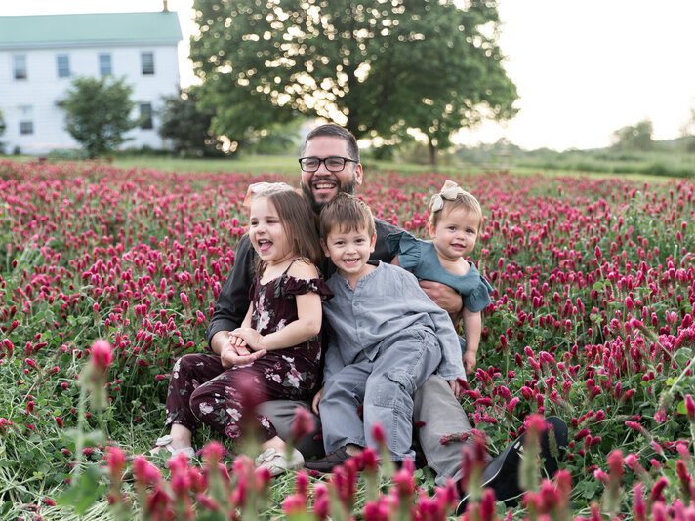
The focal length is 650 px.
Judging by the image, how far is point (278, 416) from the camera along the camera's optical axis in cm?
378

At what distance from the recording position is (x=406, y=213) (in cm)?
794

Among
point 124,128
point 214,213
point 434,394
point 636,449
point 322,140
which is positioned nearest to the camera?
point 636,449

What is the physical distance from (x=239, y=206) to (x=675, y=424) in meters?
6.55

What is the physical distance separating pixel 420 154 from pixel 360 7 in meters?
26.6

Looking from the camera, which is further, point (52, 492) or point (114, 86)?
point (114, 86)

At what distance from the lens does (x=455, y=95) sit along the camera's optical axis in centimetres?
2656

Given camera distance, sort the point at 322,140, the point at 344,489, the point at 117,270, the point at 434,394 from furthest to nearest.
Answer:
the point at 117,270, the point at 322,140, the point at 434,394, the point at 344,489

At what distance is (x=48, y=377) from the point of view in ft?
13.9

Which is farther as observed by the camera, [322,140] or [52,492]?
[322,140]

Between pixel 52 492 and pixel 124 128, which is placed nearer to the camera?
pixel 52 492

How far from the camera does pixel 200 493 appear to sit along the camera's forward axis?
1.67m

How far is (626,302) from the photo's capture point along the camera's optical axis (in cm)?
388

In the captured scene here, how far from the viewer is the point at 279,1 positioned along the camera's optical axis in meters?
26.9

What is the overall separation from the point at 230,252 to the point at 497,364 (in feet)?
8.63

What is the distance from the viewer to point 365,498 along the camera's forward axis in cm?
311

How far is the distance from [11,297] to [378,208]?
410 cm

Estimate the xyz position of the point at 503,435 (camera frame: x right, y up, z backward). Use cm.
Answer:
(81, -91, -335)

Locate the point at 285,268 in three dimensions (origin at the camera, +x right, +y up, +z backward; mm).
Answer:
(-386, -52, -4055)

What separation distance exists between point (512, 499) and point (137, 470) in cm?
192

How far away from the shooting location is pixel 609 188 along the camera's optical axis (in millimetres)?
11496

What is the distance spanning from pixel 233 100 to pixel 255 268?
25259 millimetres

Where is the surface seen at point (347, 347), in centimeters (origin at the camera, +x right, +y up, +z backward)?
(0, -55, -406)
